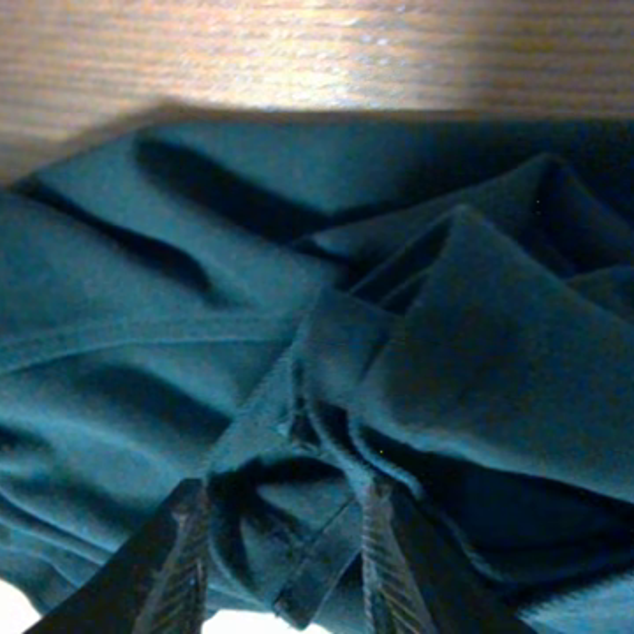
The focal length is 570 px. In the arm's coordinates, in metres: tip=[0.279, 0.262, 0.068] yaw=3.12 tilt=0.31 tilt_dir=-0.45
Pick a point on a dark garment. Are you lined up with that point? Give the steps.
Dark garment: at (279, 310)
Spot straight below the gripper: (322, 446)
Gap right in the image ≈ -0.019 m
Gap up in the image ≈ 0.019 m
Image right, in the arm's axes = (cos(yaw), sin(yaw)) = (cos(3.12), sin(3.12)) = (-1.000, 0.022)
Image up, in the arm's axes = (-sin(yaw), cos(yaw)) = (-0.022, -1.000)
Move = gap right · image right + gap up · image up = -0.019 · (-1.000, 0.022) + 0.019 · (-0.022, -1.000) = (0.019, -0.019) m
Target = tip + move = (0.279, 0.262) + (0.019, -0.019) = (0.298, 0.243) m
Distance to move = √(0.019² + (-0.019)²) = 0.027 m
Lined up (within 0.02 m)? 0.027 ≥ 0.02, so no
